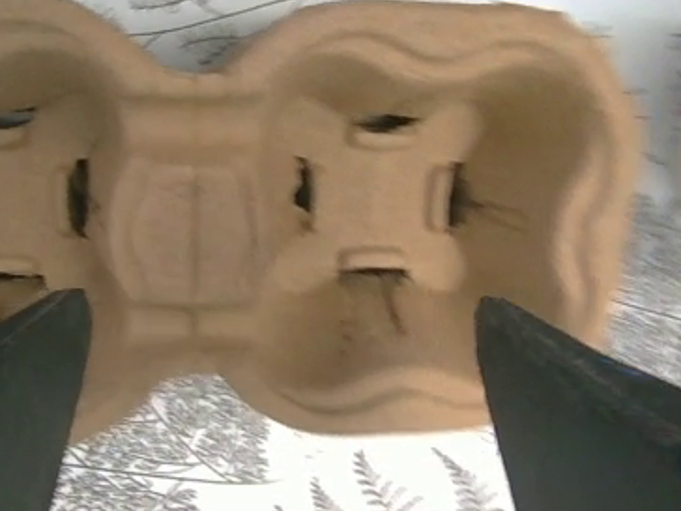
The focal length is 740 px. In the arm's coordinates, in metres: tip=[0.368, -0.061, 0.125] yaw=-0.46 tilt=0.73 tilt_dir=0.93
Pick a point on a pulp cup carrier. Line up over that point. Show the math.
Pulp cup carrier: pixel (171, 216)
Where the gripper would land: (265, 283)
Error right in the image ~ -0.021 m
Error up in the image ~ 0.016 m
Image right, in the arm's axes = (cos(yaw), sin(yaw)) = (cos(-0.46), sin(-0.46)) = (0.896, -0.444)
Image up, in the arm's axes = (-sin(yaw), cos(yaw)) = (0.444, 0.896)
Move = error right * image right + error up * image up = -0.021 * (0.896, -0.444) + 0.016 * (0.444, 0.896) = (-0.012, 0.024) m
New position = tip + move = (0.368, -0.061) + (-0.012, 0.024) = (0.356, -0.037) m
Distance to move = sqrt((-0.012)**2 + 0.024**2) = 0.027 m
Lined up already (within 0.02 m)? 0.027 >= 0.02, so no
